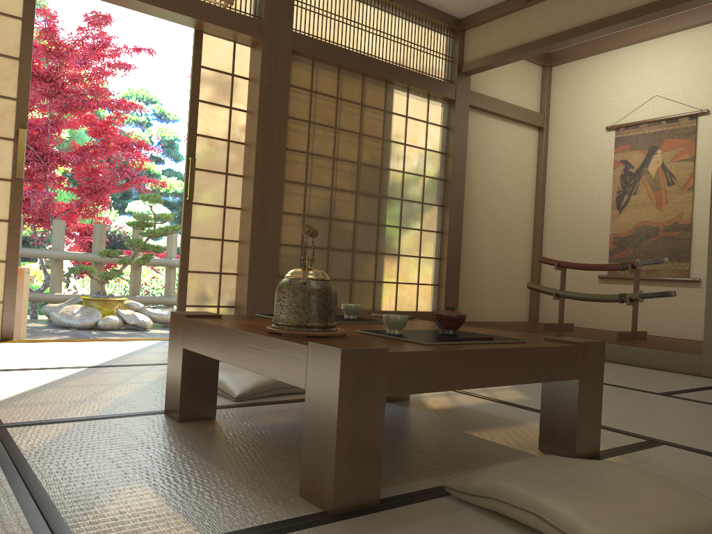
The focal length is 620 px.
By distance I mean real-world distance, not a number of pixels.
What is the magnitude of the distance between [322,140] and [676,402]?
323cm

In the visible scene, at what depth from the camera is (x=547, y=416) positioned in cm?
189

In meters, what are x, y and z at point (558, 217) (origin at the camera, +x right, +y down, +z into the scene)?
(2.14, -0.52, 6.50)

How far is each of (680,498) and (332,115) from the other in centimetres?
424

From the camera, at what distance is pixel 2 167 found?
3.76m

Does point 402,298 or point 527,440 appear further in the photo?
point 402,298

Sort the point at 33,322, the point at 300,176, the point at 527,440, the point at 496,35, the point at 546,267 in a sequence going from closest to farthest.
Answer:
1. the point at 527,440
2. the point at 300,176
3. the point at 496,35
4. the point at 33,322
5. the point at 546,267

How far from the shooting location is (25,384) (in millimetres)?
2439

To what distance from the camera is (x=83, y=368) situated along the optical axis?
114 inches

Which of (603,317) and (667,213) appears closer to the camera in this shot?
(667,213)

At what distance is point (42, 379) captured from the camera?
8.44ft

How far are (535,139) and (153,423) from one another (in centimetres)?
566

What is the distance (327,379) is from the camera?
1331 millimetres

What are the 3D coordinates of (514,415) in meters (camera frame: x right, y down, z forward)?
(0.62, 0.58, 2.40)

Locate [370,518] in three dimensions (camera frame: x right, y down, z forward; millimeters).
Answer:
(31, 526, 1291)

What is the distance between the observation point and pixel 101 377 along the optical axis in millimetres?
2680

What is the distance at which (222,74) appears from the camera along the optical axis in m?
4.61

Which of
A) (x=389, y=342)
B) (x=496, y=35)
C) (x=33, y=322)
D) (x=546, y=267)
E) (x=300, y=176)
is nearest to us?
(x=389, y=342)

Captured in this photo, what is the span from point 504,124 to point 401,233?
179cm

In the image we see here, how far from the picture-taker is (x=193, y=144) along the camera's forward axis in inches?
176

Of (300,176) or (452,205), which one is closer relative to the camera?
(300,176)

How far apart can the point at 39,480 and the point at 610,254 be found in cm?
562

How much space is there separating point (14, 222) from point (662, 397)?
3.80 meters
